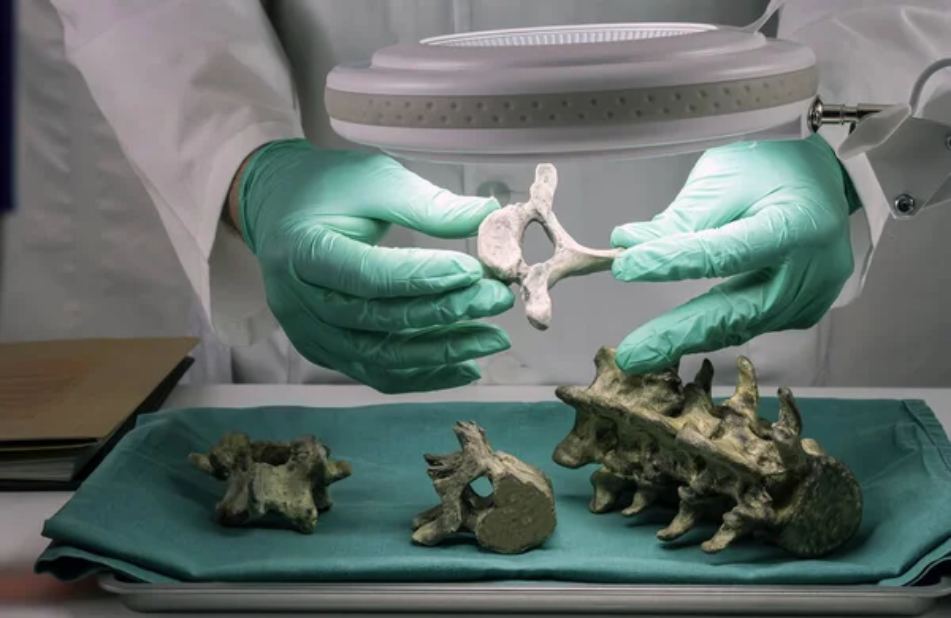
The depth at the small vertebra bone at (x=542, y=273) is 76.9 cm.
Between the point at (x=86, y=452) and the point at (x=620, y=206), the one more in the foreground is the point at (x=86, y=452).
The z-distance from the camera to the articulated vertebrae at (x=709, y=458) is 74.3 cm.
From the lens, the green latex glove at (x=362, y=276) is about 76.5 cm away.
The distance between the lens and the point at (x=143, y=474) is 81.2 cm.
The depth of the point at (x=728, y=420) is 75.9 cm.
The direct distance between the small vertebra bone at (x=542, y=273) and the point at (x=620, y=206) works out to 26.5 cm.
